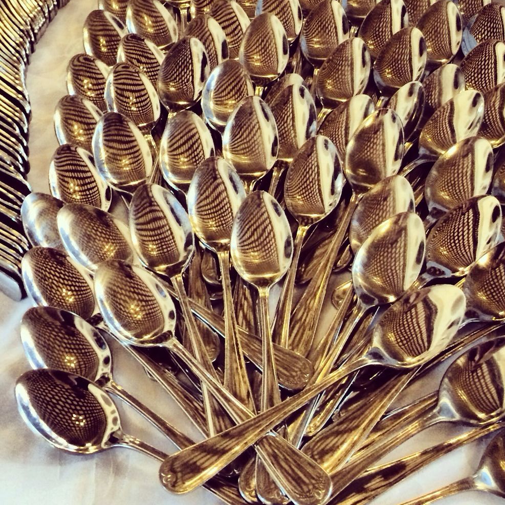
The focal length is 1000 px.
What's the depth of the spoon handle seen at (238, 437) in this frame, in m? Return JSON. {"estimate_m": 0.445}
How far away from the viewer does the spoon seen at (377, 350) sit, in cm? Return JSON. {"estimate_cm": 48.3}
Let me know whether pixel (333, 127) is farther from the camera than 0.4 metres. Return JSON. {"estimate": true}
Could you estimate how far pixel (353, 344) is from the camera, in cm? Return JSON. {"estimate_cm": 50.3}
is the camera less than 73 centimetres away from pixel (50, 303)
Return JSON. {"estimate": true}
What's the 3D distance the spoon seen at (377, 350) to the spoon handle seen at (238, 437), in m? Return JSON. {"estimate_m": 0.081}
